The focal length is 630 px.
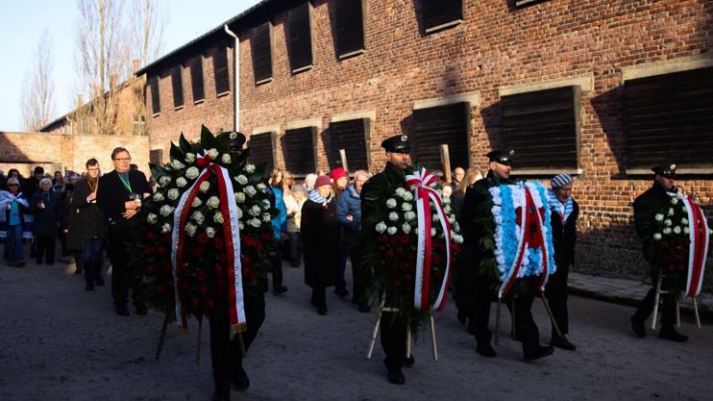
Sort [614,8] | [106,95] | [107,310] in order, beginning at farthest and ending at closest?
[106,95] > [614,8] > [107,310]

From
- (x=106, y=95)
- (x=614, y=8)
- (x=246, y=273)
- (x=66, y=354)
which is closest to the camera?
(x=246, y=273)

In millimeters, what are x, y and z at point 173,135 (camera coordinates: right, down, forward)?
(-8564, -3057, 29477)

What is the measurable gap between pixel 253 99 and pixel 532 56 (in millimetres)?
12659

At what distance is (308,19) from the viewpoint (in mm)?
18713

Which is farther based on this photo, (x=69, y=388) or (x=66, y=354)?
(x=66, y=354)

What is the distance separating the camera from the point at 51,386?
17.0 ft

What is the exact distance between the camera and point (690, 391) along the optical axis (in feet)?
16.8

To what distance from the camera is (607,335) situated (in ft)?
23.3

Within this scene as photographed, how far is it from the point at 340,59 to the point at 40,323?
11.9 metres

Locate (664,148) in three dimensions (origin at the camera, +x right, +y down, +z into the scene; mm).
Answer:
(4827, -814, 9867)

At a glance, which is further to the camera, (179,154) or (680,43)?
(680,43)

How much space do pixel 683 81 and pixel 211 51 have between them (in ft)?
64.1

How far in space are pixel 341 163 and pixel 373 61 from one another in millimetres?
2985

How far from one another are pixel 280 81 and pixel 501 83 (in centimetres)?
991

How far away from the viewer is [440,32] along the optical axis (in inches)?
551

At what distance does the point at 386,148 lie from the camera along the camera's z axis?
19.2 feet

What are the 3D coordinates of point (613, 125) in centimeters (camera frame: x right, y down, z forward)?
(436, -127, 1069)

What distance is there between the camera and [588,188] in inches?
438

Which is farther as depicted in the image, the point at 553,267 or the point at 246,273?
the point at 553,267

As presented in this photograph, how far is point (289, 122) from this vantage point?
20.1 metres

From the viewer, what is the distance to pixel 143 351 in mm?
6267

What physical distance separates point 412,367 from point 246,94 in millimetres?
18486
